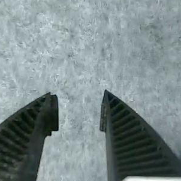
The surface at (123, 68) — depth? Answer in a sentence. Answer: Looking through the camera, the surface at (123, 68) is about 19.0 cm away.
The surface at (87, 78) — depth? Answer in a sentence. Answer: Looking through the camera, the surface at (87, 78) is about 19.1 cm away.
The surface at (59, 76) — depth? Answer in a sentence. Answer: Looking through the camera, the surface at (59, 76) is about 19.1 cm away.
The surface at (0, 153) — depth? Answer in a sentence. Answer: Looking through the camera, the surface at (0, 153) is about 9.3 cm away.
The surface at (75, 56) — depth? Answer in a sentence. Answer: Looking through the camera, the surface at (75, 56) is about 18.9 cm away.
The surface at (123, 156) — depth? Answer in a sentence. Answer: Looking through the camera, the surface at (123, 156) is about 9.5 cm away.
